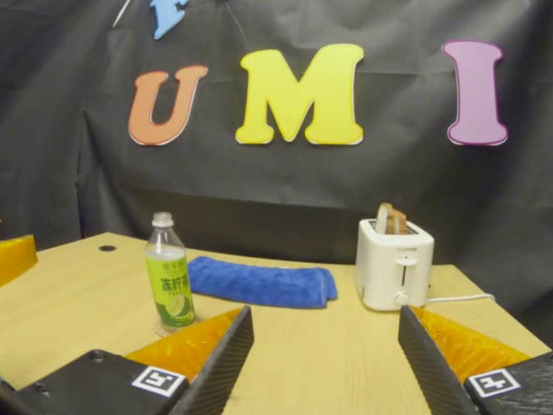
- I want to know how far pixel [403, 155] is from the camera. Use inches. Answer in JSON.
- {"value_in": 27.0}
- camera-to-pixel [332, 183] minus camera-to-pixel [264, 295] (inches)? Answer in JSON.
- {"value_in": 6.0}
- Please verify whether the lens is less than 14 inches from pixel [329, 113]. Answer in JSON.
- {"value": false}
